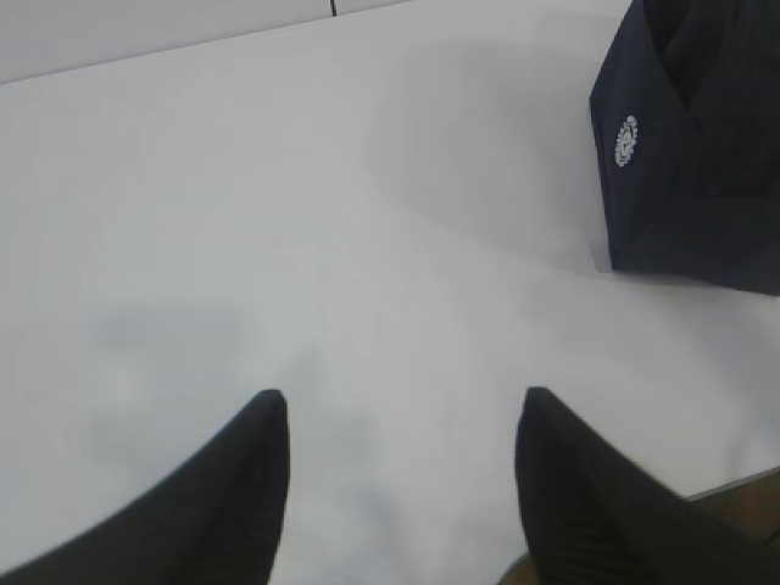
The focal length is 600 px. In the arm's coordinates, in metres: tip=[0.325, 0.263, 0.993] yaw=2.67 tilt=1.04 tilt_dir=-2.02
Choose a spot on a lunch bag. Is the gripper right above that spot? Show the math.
Lunch bag: pixel (701, 159)
Going straight down, the gripper lands: below the image
Gap right in the image ≈ 0.170 m
Gap up in the image ≈ 0.218 m
Image right, in the arm's axes = (cos(yaw), sin(yaw)) = (cos(2.67), sin(2.67)) = (-0.891, 0.454)
Image up, in the arm's axes = (-sin(yaw), cos(yaw)) = (-0.454, -0.891)
Move = gap right * image right + gap up * image up = 0.170 * (-0.891, 0.454) + 0.218 * (-0.454, -0.891) = (-0.250, -0.117) m
New position = tip + move = (0.325, 0.263) + (-0.250, -0.117) = (0.075, 0.146) m
Length of the move = sqrt((-0.250)^2 + (-0.117)^2) = 0.276 m
Lined up (within 0.02 m)? 0.276 >= 0.02, so no
